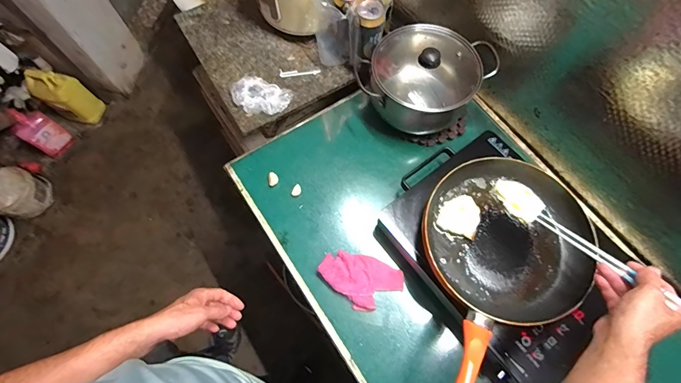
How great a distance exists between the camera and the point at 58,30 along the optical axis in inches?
53.38

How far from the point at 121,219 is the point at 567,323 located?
1.76 metres

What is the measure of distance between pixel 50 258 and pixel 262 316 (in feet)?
3.32

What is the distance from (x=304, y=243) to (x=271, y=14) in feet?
1.88

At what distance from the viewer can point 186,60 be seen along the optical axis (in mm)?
1875

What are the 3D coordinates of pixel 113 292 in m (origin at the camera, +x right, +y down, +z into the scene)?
(-0.970, 0.431, 1.459)

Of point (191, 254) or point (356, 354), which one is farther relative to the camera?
point (191, 254)

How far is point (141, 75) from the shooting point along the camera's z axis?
183.7 cm

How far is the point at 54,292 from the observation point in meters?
1.49

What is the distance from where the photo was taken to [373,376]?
0.61 m

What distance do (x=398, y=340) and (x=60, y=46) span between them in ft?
5.62

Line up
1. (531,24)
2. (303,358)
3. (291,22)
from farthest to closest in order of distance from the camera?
1. (303,358)
2. (291,22)
3. (531,24)

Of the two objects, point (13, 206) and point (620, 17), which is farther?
point (13, 206)

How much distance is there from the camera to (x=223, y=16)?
973mm

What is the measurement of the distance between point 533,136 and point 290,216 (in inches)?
22.37

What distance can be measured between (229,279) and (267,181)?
2.826 ft

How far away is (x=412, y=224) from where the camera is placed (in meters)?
0.64

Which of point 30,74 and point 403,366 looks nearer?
point 403,366

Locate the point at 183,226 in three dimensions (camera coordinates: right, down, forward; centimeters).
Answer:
(-71.9, 16.0, 155.9)

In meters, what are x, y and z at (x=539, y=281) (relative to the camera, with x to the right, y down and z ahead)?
(0.352, 0.159, 0.605)

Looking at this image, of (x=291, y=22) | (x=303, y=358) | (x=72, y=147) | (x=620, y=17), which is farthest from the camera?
(x=72, y=147)

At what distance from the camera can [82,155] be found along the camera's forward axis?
1690 millimetres

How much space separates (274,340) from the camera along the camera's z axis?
142.4 cm
